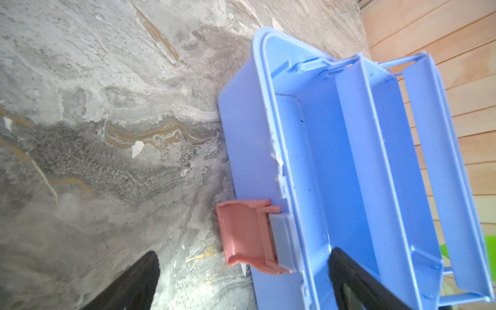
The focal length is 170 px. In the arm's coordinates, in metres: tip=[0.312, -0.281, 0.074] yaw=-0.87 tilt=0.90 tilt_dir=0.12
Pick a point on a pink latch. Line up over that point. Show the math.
Pink latch: at (242, 233)
Where the gripper would land: (197, 241)
Gap right in the image ≈ 0.025 m
Gap up in the image ≈ 0.008 m
Image right, in the arm's axes = (cos(yaw), sin(yaw)) = (cos(-0.87), sin(-0.87)) = (0.645, -0.764)
Image up, in the arm's axes = (-sin(yaw), cos(yaw)) = (0.764, 0.645)
Move = gap right · image right + gap up · image up = 0.025 · (0.645, -0.764) + 0.008 · (0.764, 0.645) = (0.022, -0.014) m
Goal = tip + move = (0.312, -0.281) + (0.022, -0.014) = (0.334, -0.295) m
Length of the move = √(0.022² + (-0.014)²) = 0.026 m
Lined up already (within 0.02 m)? 0.026 ≥ 0.02, so no
